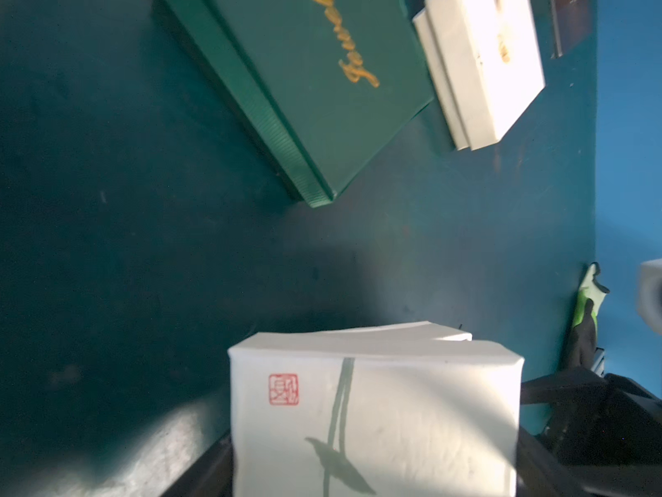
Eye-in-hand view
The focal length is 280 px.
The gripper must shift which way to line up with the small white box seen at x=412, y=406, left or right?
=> right
